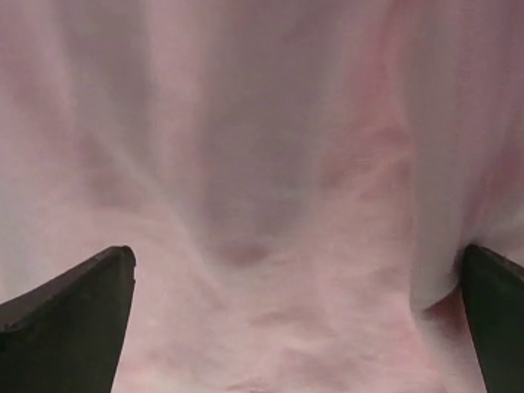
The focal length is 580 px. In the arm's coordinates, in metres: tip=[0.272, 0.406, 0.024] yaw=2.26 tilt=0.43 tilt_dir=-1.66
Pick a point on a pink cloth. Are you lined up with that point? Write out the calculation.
Pink cloth: pixel (294, 61)
Where the gripper would land: (307, 238)
Offset right in the image ≈ -0.003 m
Offset up in the image ≈ 0.050 m
Image right, in the arm's axes = (cos(yaw), sin(yaw)) = (cos(2.26), sin(2.26)) = (-0.636, 0.772)
Image up, in the arm's axes = (-sin(yaw), cos(yaw)) = (-0.772, -0.636)
Move = offset right * image right + offset up * image up = -0.003 * (-0.636, 0.772) + 0.050 * (-0.772, -0.636) = (-0.037, -0.034) m
New position = tip + move = (0.272, 0.406) + (-0.037, -0.034) = (0.235, 0.372) m
Distance to move = sqrt((-0.037)^2 + (-0.034)^2) = 0.050 m
Lined up (within 0.02 m)? 0.050 >= 0.02, so no
